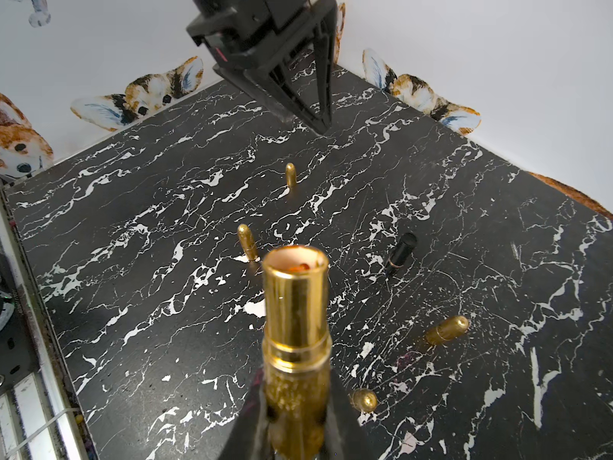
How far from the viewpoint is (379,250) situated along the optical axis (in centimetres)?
38.7

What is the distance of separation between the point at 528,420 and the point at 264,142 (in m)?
0.527

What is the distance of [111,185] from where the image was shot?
450 mm

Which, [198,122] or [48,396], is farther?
[198,122]

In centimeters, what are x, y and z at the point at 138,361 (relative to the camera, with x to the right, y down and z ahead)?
(-20.6, 15.0, 30.9)

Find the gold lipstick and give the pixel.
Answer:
(297, 303)

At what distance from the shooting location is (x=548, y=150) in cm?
44.8

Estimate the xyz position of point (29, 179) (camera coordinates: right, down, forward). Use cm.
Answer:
(-50.5, -8.6, 45.8)

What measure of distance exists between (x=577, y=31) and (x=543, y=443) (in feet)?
1.589

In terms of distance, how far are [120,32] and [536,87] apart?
754 mm

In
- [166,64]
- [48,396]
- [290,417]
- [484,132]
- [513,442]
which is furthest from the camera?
[166,64]

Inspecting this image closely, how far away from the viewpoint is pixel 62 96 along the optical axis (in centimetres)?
49.4

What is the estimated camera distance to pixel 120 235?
0.398m

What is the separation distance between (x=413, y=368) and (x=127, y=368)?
1.130 ft

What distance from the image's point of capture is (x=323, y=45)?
17.2 cm

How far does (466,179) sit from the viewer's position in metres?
0.454

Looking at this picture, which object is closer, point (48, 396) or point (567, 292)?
point (48, 396)

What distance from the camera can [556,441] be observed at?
0.897 ft
